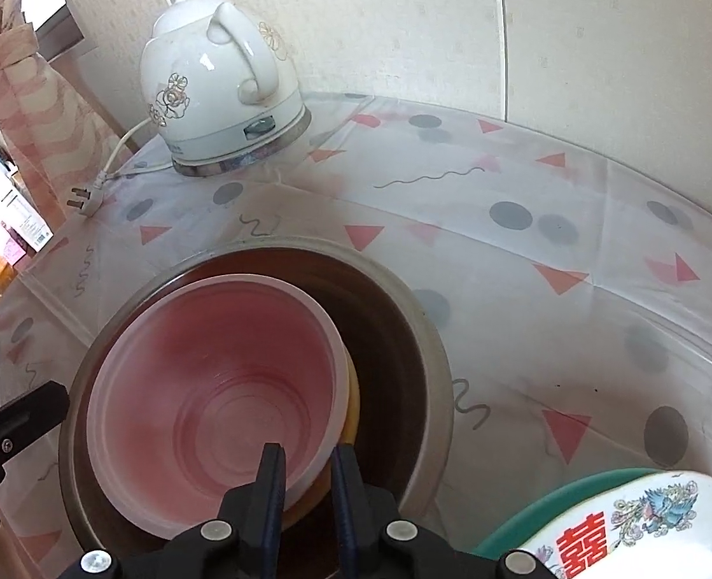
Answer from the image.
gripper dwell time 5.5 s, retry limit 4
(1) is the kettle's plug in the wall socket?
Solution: No, it's lying unplugged.
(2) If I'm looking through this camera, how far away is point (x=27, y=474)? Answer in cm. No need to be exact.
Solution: 17 centimeters
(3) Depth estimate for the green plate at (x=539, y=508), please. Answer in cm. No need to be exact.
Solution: 13 centimeters
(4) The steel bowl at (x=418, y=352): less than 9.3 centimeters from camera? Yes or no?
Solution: No
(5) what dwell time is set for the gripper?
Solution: The gripper dwell time is 5.5 s.
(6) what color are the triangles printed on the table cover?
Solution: The triangles are pinkish red.
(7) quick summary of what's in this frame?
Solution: A black gripper is over a table with a patterned plastic cover, with nested bowls, an electric kettle and a decorated plate on it.
